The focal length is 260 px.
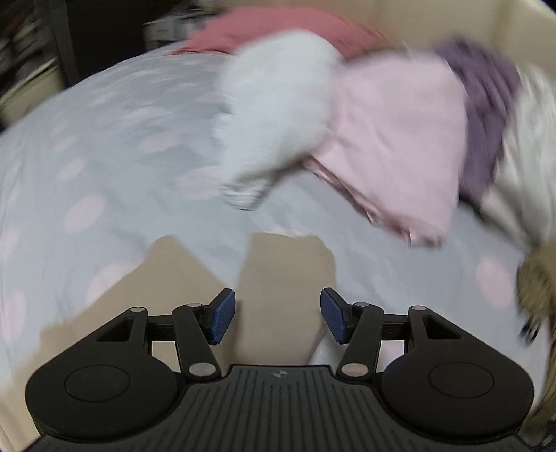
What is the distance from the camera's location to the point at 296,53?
283 mm

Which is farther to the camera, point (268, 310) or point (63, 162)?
point (63, 162)

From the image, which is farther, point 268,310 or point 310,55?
point 310,55

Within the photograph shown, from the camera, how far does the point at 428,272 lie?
0.220 m

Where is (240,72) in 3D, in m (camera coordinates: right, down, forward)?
(-0.054, -0.228, 0.315)

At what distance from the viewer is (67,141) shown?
377 millimetres

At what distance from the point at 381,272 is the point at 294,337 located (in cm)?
10.0

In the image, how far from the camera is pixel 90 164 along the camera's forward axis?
319 millimetres

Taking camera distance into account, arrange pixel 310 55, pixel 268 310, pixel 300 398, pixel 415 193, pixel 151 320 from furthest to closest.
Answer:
pixel 310 55 → pixel 415 193 → pixel 268 310 → pixel 151 320 → pixel 300 398

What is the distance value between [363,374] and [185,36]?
155.7 centimetres

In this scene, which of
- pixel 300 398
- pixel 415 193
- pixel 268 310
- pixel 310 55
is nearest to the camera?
pixel 300 398

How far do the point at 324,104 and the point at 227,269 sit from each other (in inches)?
8.86

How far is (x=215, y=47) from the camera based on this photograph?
2.259ft

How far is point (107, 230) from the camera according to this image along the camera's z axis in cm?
24.3

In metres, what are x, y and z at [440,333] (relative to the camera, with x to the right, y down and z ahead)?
(0.058, 0.037, 0.074)

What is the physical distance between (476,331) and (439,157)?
7.53 inches

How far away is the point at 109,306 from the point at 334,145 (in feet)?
0.958

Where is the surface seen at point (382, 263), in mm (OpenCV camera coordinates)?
(98, 30, 227)

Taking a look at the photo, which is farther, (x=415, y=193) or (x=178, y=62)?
(x=178, y=62)

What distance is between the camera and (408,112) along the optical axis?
0.834 feet

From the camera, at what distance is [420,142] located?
0.246 meters

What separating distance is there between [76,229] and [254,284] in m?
0.232

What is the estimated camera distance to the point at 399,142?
253mm
